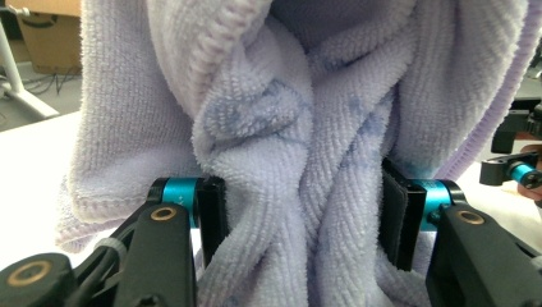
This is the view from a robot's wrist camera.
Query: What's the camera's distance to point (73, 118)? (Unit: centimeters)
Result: around 35.5cm
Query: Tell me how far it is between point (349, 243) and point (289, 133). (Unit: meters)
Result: around 0.033m
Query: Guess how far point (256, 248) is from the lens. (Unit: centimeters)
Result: around 7.0cm
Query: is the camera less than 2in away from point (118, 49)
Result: no
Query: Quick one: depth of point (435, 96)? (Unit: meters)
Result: around 0.077m
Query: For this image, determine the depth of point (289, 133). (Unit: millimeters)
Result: around 75mm
